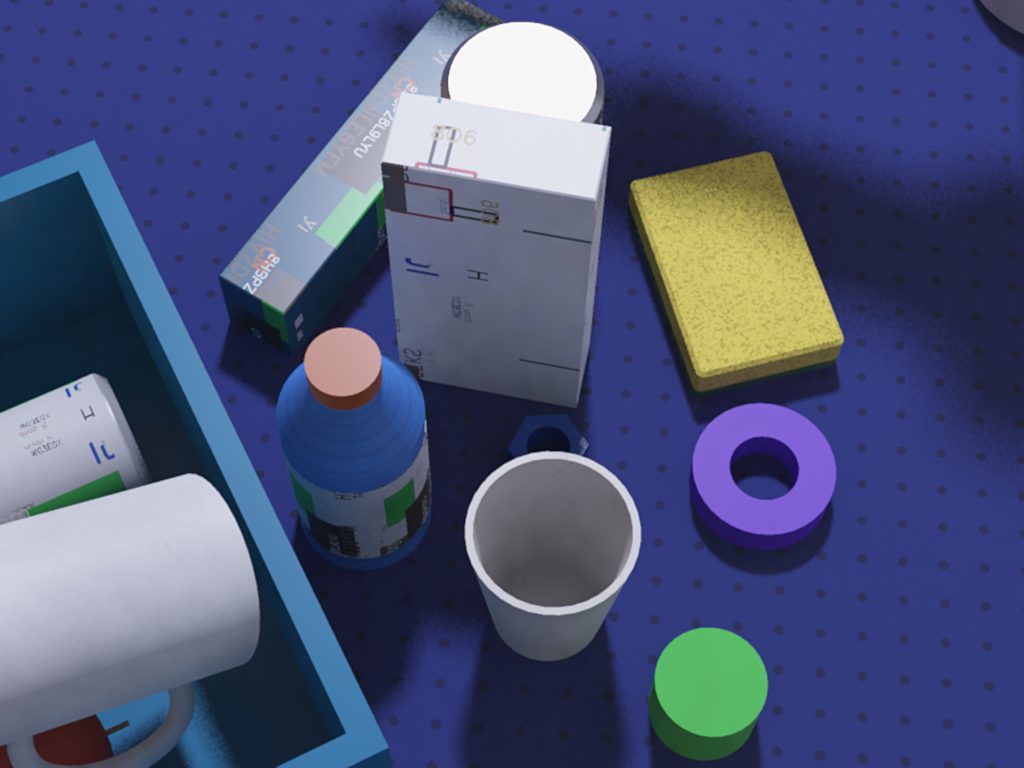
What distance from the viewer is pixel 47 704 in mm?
673

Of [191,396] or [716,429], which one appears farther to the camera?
[716,429]

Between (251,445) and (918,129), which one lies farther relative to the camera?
(918,129)

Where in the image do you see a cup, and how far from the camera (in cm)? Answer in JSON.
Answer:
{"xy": [551, 550], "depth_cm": 84.2}

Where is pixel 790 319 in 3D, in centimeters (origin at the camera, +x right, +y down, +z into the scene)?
(13.2, -3.0, 88.2)

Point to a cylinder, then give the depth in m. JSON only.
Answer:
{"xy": [707, 693], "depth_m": 0.787}

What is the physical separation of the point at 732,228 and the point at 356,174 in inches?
7.21

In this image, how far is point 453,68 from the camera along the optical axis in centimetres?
84.0

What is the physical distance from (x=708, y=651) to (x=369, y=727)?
0.559 feet

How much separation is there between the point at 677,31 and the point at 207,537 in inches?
16.73

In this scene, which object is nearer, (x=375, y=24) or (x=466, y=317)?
(x=466, y=317)

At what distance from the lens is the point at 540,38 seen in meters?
0.848

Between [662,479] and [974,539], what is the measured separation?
146 mm

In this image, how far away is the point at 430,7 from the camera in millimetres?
992

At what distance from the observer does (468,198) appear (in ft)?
2.422

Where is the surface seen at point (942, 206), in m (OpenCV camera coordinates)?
(0.217, -0.089, 0.939)

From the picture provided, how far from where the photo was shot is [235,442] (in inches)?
29.37

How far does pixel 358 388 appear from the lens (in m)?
0.725

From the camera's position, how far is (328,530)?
814mm
